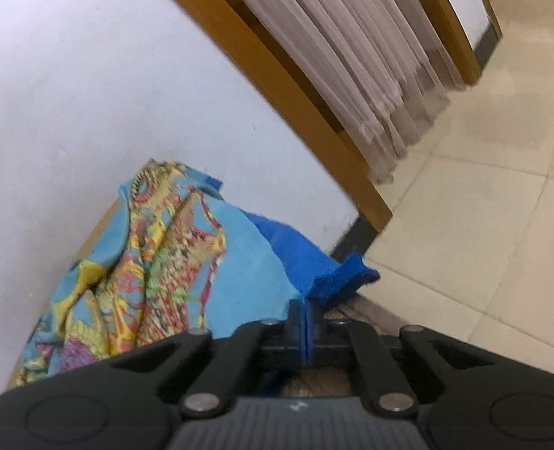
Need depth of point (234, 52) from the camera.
It's roughly 76.6 centimeters from the lens.
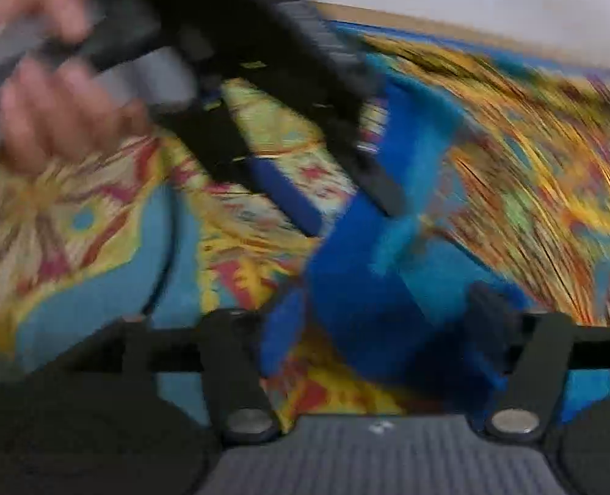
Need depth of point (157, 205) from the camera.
It's roughly 37.9 centimeters from the lens.
